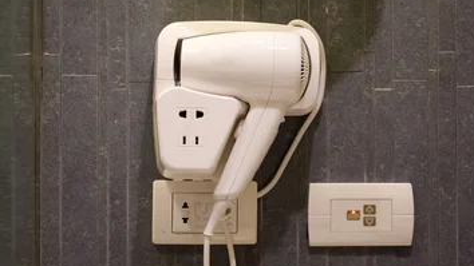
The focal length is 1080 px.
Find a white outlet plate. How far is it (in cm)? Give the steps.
Position in the image: (198, 213)
Edge pixels: (153, 209), (256, 218)
Size in the image = √((256 − 153)² + (218 − 209)²) = 103 px
Actual size ≈ 11.6 cm
Distance = focal length × actual size ÷ size in the image = 1080 × 11.6 ÷ 103 = 121.6 cm
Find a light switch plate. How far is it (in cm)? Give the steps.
Position in the image: (360, 214)
Edge pixels: (309, 214), (414, 214)
Size in the image = 414 − 309 = 105 px
Actual size ≈ 11.9 cm
Distance = focal length × actual size ÷ size in the image = 1080 × 11.9 ÷ 105 = 122.4 cm
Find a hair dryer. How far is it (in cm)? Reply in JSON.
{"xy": [226, 150], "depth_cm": 117.4}
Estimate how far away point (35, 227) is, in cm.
120.6
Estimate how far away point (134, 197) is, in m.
1.22
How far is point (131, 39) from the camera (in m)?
1.22
